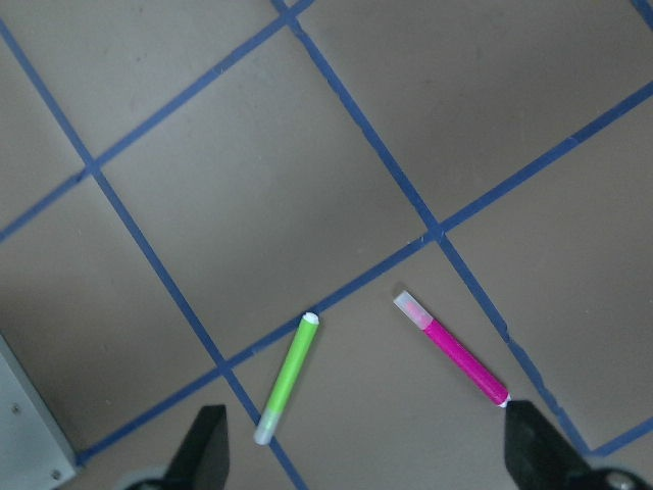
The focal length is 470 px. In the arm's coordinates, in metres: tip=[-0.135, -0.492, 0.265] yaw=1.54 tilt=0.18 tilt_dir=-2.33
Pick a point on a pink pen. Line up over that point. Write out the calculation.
Pink pen: pixel (427, 324)
Where the gripper would land: (383, 309)
Error right in the picture ≈ 0.038 m
Error up in the picture ≈ -0.012 m
Picture right, in the arm's axes = (cos(yaw), sin(yaw)) = (cos(1.54), sin(1.54)) = (0.031, 1.000)
Picture up, in the arm's axes = (-sin(yaw), cos(yaw)) = (-1.000, 0.031)
Move = error right · picture right + error up · picture up = 0.038 · (0.031, 1.000) + (-0.012) · (-1.000, 0.031) = (0.013, 0.038) m
Target = tip + move = (-0.135, -0.492) + (0.013, 0.038) = (-0.122, -0.454) m
Distance to move = √(0.013² + 0.038²) = 0.040 m
Lined up to begin with (within 0.02 m)? 0.040 ≥ 0.02, so no
